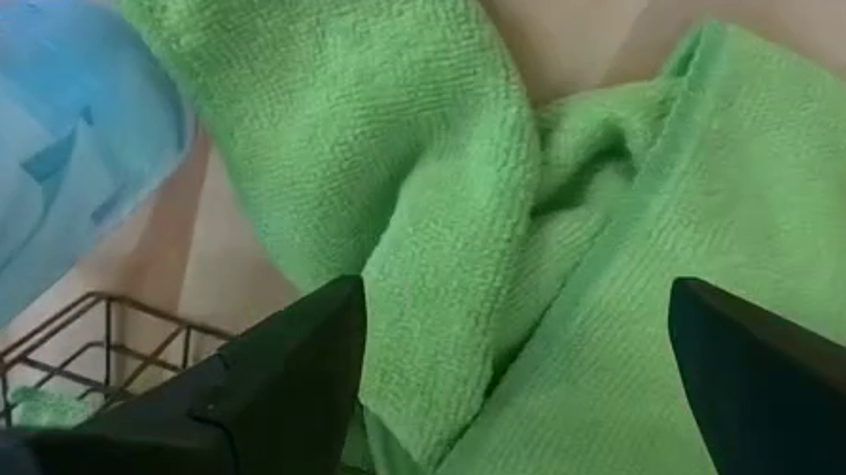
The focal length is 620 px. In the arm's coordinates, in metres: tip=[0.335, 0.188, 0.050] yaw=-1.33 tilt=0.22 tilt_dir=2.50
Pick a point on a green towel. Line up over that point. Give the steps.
Green towel: pixel (523, 218)
Going straight down, the gripper lands at: (538, 233)
Error right in the image: about -0.003 m
Error up in the image: about 0.004 m
Image right, in the arm's axes = (cos(yaw), sin(yaw)) = (cos(-1.33), sin(-1.33)) = (0.238, -0.971)
Image up, in the arm's axes = (-sin(yaw), cos(yaw)) = (0.971, 0.238)
Move = error right * image right + error up * image up = -0.003 * (0.238, -0.971) + 0.004 * (0.971, 0.238) = (0.003, 0.004) m
Target = tip + move = (0.335, 0.188) + (0.003, 0.004) = (0.338, 0.192) m
Length of the move = sqrt(0.003^2 + 0.004^2) = 0.005 m
Lined up to begin with (within 0.02 m)? 0.005 < 0.02, so yes
